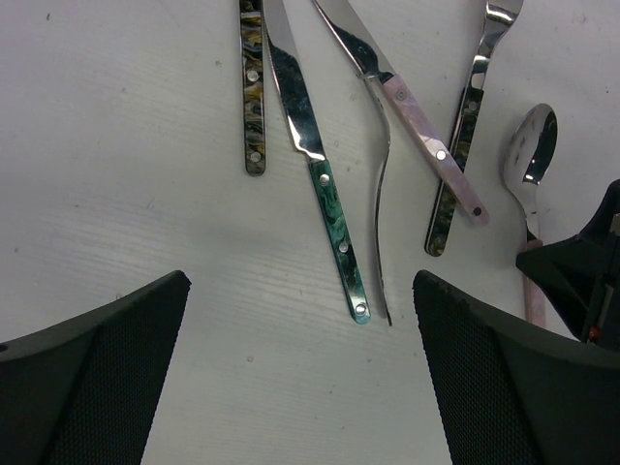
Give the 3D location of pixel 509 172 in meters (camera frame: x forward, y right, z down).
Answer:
(0.270, 0.139, -0.045)

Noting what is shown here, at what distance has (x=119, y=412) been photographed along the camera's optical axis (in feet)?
0.331

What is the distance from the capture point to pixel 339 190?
9.82 inches

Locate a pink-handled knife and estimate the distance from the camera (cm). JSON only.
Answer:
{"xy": [436, 160], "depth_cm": 24.4}

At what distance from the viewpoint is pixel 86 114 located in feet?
0.692

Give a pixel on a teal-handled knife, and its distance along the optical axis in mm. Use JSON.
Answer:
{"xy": [334, 218], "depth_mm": 245}

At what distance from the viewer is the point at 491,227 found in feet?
0.912

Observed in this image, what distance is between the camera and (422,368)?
0.942ft

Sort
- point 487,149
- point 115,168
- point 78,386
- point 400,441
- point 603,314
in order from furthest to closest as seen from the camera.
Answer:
point 400,441 > point 487,149 > point 115,168 > point 603,314 > point 78,386

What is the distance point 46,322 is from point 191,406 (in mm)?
105

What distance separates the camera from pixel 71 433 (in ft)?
0.269

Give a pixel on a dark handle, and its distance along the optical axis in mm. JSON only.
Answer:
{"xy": [253, 97], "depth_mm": 220}

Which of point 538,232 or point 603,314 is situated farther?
point 538,232

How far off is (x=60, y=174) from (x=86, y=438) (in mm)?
176

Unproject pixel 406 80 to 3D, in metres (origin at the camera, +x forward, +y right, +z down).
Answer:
(0.246, 0.059, -0.101)

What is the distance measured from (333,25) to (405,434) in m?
0.298

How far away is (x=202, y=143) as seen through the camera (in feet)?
0.743

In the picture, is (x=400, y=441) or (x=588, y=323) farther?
(x=400, y=441)

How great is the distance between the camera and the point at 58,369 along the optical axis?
0.078 m

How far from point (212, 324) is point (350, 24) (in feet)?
0.682
